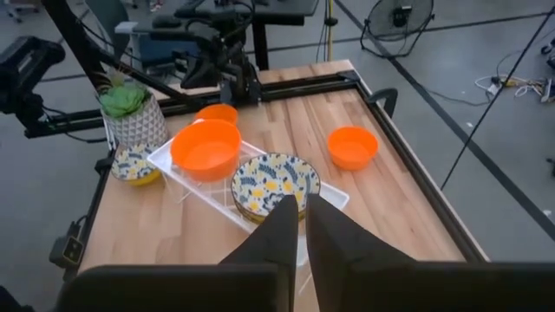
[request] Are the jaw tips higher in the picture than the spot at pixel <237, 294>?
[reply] Yes.
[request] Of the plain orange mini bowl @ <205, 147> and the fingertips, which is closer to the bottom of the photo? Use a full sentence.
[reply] The fingertips are closer to the bottom edge than the plain orange mini bowl @ <205, 147>.
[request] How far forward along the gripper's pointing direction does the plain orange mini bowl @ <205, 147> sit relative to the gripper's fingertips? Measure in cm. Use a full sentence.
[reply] The fingertips would draw level with the plain orange mini bowl @ <205, 147> after a forward move of 39.7 centimetres.
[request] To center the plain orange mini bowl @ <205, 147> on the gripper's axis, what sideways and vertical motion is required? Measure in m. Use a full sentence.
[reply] It's 0.140 metres to the left and 0.110 metres down in the gripper's frame.
